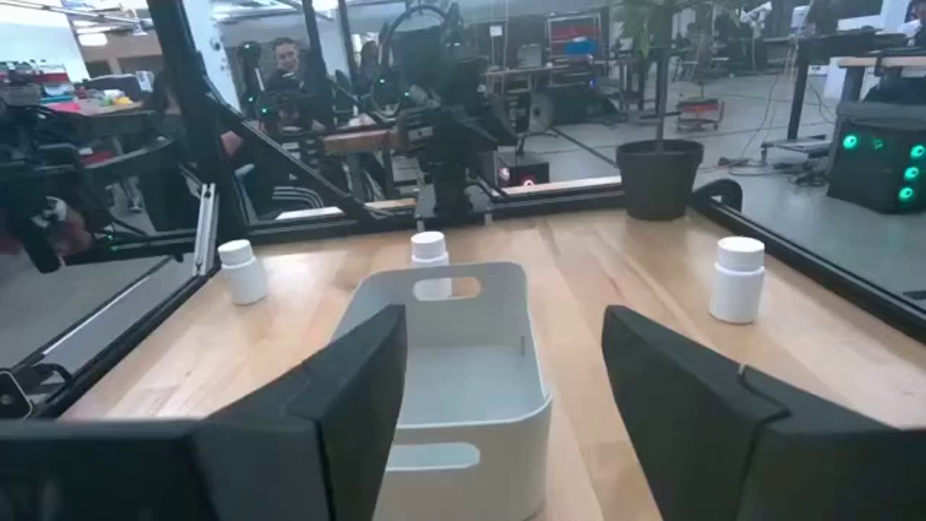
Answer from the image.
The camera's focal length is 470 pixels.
Report the 3D vector pointing from the gripper's fingertips to the bottle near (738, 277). Axes: x right, y down, z forward. Units: inches.
[9.0, -0.1, 11.7]
